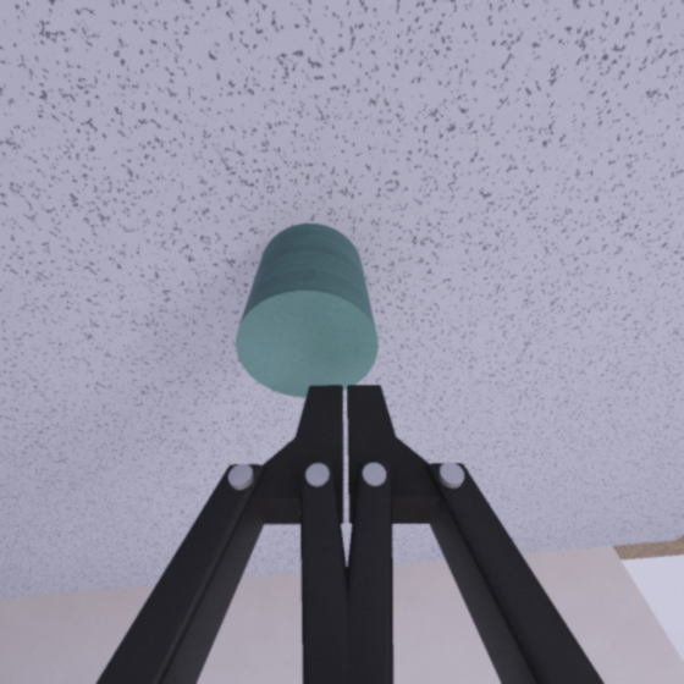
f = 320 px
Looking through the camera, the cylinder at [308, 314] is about 8 centimeters away.
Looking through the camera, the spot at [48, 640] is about 45 centimeters away.
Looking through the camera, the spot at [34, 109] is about 9 centimeters away.
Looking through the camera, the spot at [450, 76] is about 9 centimeters away.
